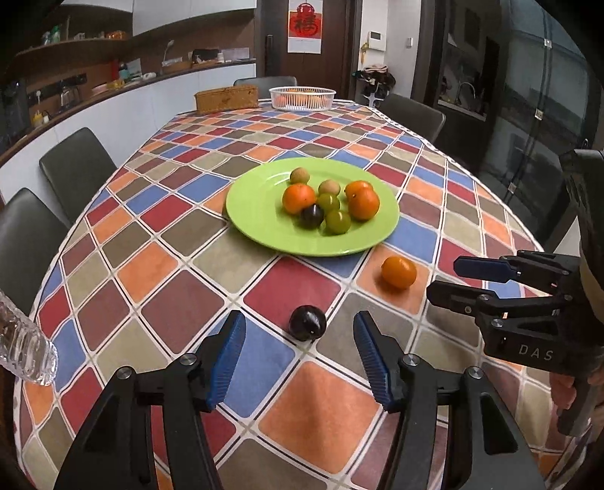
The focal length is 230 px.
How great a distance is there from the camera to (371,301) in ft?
0.660

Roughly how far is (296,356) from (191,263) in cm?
14.4

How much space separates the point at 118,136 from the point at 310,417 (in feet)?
5.115

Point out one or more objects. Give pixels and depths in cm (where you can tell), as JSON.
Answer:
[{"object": "green plate", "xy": [257, 211], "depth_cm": 27.1}, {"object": "clear water bottle", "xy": [23, 351]}, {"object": "loose orange", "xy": [398, 271], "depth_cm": 19.7}, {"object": "white basket", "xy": [302, 97], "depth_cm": 69.7}, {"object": "loose dark plum", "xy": [308, 323], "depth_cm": 16.6}, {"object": "woven box", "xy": [227, 99], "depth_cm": 72.3}]

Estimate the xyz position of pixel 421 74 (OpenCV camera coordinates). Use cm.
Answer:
(97.7, -145.8, 123.0)

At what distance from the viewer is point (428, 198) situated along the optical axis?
1.095ft

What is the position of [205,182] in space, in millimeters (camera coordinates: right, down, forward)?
(-153, -119, 342)

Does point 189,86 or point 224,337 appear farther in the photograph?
point 189,86

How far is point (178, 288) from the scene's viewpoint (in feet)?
0.670

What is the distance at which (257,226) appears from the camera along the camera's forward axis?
244 mm

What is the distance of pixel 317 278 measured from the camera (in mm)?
218

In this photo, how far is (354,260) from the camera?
9.22 inches

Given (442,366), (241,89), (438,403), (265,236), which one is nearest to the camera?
(438,403)

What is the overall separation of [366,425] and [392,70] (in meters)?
2.473

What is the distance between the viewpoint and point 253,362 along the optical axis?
0.162m

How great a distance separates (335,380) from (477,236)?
0.980 ft

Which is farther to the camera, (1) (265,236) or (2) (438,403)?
(1) (265,236)

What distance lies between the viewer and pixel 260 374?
0.155 m
